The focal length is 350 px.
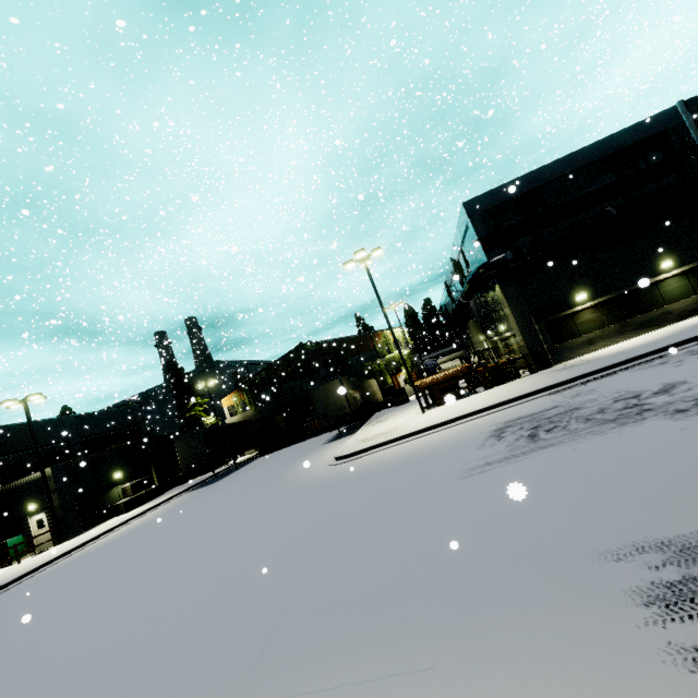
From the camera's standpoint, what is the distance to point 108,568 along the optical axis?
497 inches

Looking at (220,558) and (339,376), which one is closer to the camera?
(220,558)

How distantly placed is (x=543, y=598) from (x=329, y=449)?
1810cm

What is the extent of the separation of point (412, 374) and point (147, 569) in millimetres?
31417

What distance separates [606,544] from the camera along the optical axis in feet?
14.3

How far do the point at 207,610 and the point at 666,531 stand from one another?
7426 mm

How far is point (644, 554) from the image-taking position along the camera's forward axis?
156 inches

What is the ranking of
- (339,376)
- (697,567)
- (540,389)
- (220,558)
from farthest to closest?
(339,376), (540,389), (220,558), (697,567)

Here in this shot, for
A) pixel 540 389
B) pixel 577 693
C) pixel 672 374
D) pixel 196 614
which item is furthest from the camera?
pixel 540 389

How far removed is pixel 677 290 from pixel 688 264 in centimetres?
146

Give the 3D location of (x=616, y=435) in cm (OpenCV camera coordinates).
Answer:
(577, 187, 752)

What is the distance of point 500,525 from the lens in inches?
225

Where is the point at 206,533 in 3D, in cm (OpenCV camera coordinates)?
(-503, 653, 1234)

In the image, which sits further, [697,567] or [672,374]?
[672,374]

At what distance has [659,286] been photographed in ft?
62.9

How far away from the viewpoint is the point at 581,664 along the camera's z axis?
3.01 metres

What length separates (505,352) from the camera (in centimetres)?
2741

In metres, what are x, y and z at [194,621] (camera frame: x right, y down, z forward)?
(-2.81, 4.95, 6.35)

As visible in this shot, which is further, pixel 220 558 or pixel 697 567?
pixel 220 558

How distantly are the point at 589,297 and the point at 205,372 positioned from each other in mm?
58017

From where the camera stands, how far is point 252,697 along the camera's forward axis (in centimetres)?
404

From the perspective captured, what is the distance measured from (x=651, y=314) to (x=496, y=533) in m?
20.3

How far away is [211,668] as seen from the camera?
15.9 feet
